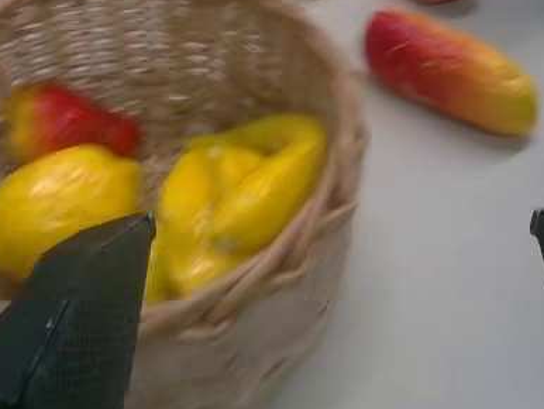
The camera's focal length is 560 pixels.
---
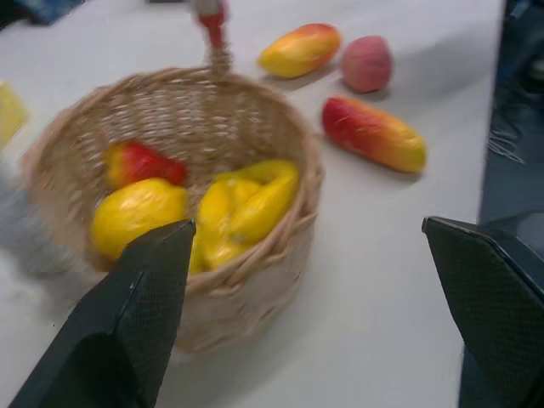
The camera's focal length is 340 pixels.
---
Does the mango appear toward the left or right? right
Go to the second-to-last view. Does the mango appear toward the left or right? right
